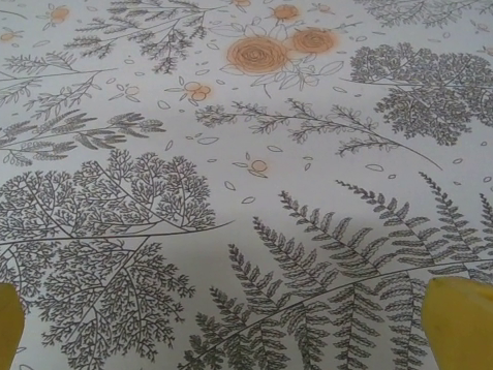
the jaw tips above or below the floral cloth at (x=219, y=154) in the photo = below
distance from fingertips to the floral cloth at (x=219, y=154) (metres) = 0.12
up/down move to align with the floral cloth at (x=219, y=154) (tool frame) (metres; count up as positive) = -0.02
